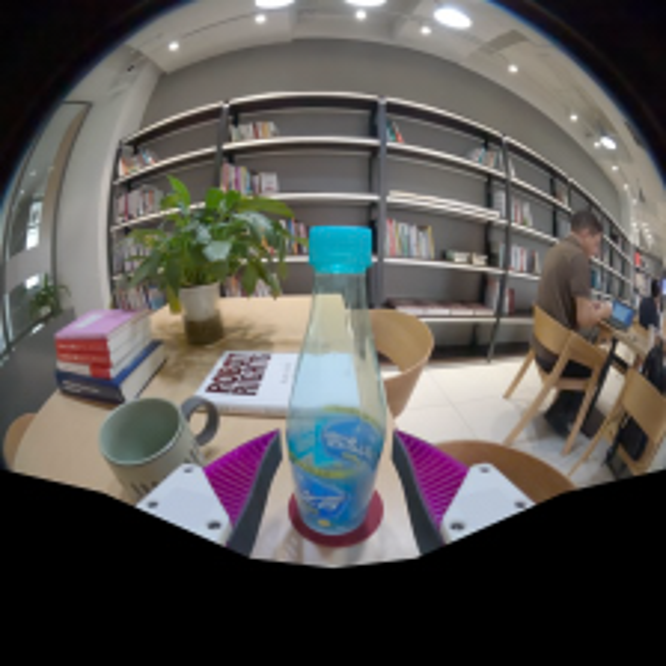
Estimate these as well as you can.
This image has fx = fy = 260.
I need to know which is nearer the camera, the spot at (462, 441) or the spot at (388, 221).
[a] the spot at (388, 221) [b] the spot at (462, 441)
[b]
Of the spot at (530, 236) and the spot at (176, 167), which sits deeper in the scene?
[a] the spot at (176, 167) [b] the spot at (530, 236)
[b]
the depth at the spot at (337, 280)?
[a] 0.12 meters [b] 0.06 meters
[a]
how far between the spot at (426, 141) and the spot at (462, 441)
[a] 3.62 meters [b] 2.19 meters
[b]
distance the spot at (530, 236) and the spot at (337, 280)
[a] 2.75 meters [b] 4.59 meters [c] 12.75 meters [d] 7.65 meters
[a]
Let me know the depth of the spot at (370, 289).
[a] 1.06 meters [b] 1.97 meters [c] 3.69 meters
[b]
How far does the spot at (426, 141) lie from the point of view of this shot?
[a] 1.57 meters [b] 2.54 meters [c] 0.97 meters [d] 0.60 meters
[a]
